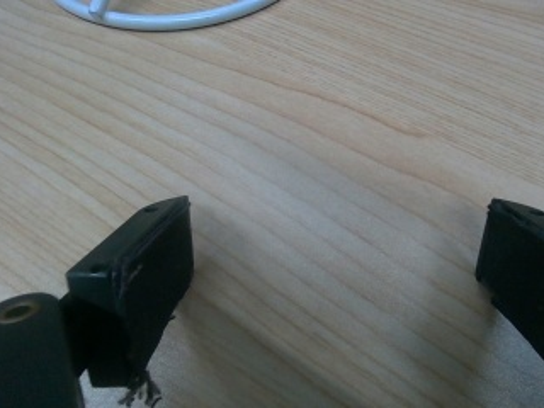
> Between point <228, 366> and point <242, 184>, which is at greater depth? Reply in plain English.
Farther: point <242, 184>
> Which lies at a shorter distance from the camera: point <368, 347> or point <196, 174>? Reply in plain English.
The nearer one is point <368, 347>.
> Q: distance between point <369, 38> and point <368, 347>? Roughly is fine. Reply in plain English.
About 12 cm apart.
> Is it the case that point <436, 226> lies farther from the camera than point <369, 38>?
no
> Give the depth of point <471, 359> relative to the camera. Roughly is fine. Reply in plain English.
9 cm, roughly.
